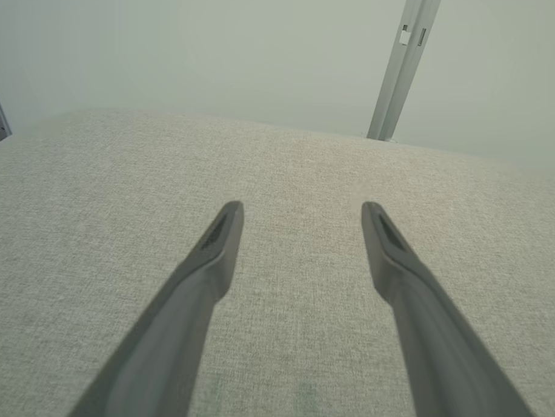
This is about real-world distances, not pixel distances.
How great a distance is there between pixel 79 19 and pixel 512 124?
0.955 metres

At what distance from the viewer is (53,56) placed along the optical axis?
2.007ft

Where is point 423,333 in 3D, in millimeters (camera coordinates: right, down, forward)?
(33, 28, 66)

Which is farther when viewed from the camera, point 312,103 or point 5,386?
point 312,103

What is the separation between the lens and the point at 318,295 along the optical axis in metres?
0.190

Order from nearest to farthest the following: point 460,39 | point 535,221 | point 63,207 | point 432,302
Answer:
point 432,302 → point 63,207 → point 535,221 → point 460,39

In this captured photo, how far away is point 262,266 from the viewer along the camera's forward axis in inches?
7.98

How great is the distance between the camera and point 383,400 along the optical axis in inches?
5.94

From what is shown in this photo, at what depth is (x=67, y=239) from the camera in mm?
204

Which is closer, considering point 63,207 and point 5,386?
point 5,386

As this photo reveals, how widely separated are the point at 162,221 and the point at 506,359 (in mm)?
243

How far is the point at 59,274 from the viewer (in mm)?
183

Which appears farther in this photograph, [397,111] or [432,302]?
[397,111]

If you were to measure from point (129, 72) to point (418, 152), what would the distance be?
596 millimetres

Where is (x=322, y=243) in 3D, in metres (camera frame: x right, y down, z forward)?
(0.034, 0.026, 0.223)

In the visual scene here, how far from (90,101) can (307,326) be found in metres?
0.730

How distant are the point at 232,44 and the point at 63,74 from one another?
0.376 meters

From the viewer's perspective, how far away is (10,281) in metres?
0.177

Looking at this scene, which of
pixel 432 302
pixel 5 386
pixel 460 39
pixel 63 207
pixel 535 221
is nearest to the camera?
pixel 432 302

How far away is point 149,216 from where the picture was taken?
227mm

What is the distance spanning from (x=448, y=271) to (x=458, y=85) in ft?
1.866

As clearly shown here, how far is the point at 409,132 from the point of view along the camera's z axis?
682 millimetres

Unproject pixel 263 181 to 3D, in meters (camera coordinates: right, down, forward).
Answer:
(-0.012, -0.025, 0.277)
